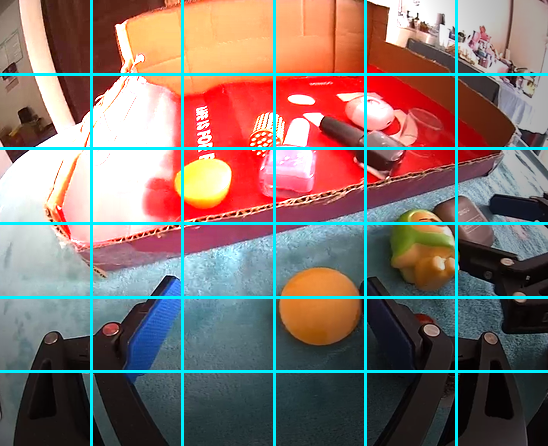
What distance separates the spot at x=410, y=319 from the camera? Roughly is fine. roughly 7 cm
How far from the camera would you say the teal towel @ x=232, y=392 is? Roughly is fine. roughly 9 cm
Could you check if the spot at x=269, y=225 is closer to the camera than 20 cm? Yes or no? yes
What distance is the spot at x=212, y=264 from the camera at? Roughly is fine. roughly 13 cm
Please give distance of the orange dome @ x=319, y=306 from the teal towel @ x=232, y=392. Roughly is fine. roughly 6 cm
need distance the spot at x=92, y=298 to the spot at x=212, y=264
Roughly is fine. roughly 8 cm
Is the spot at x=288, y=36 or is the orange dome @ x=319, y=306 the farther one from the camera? the spot at x=288, y=36
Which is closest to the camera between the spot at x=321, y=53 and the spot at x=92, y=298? the spot at x=92, y=298
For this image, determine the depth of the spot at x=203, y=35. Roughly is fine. roughly 22 cm
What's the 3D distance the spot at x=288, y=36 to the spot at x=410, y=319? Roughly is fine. roughly 34 cm
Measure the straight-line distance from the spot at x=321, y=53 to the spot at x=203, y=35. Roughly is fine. roughly 17 cm
